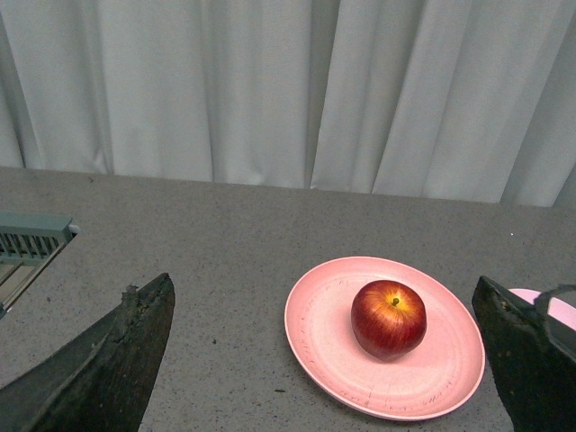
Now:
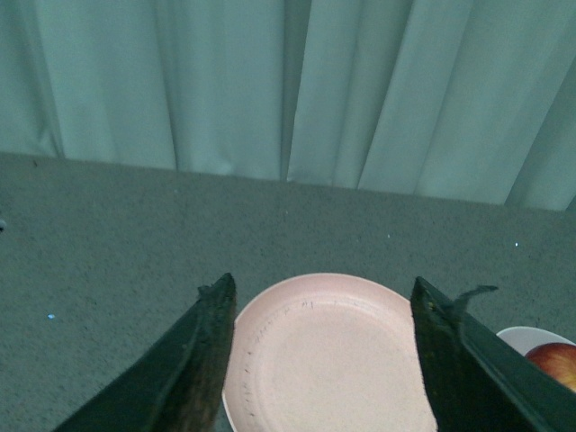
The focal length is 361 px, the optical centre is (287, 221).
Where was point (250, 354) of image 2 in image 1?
[303, 319]
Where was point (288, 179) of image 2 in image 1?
[311, 187]
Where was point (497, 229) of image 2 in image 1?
[494, 223]
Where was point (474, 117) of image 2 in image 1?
[470, 128]
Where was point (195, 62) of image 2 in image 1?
[234, 89]
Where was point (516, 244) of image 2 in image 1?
[511, 234]
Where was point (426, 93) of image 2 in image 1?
[428, 109]
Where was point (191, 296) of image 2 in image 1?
[246, 280]
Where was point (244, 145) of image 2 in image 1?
[273, 158]
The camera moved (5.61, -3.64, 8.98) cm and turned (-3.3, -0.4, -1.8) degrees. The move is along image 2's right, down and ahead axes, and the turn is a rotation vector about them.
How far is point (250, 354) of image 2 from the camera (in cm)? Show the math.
In image 1: (303, 319)
Lens distortion: small
Without the rotation = (303, 319) rotated by (3.3, 0.4, 1.8) degrees = (303, 298)
Parallax in y = 298 − 354 = -56 px
Pixels from centre = 298 − 221 = 77 px
Depth = (focal length × move down − pixels from centre × move ahead) / parallax = (361 × (-3.64) − 77 × 8.98) / (-56) = (-1314.04 − 691.46) / (-56) = -2005.5 / (-56) = 35.8 cm
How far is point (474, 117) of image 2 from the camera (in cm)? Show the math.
In image 1: (470, 128)
Lens distortion: small
Without the rotation = (470, 128) rotated by (3.3, 0.4, 1.8) degrees = (479, 111)
Parallax in y = 111 − 117 = -6 px, too small to triangulate
Estimated depth ≈ 54.8 cm
